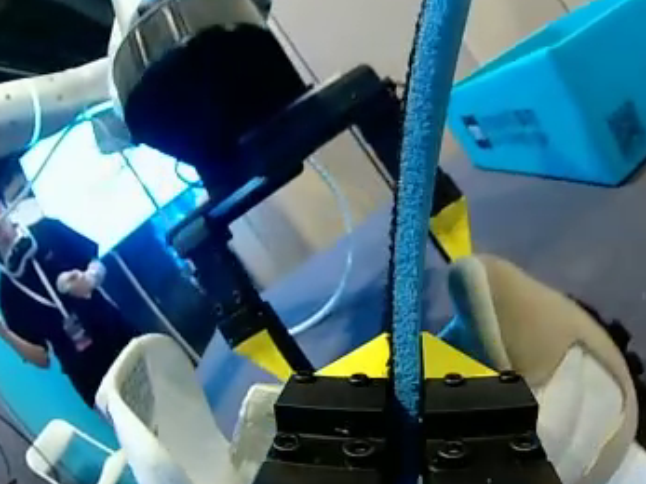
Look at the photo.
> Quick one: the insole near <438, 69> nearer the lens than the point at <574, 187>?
Yes
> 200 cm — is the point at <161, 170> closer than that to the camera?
Yes
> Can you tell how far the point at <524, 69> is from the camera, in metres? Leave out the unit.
0.299
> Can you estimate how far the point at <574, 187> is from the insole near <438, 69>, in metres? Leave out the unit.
0.358
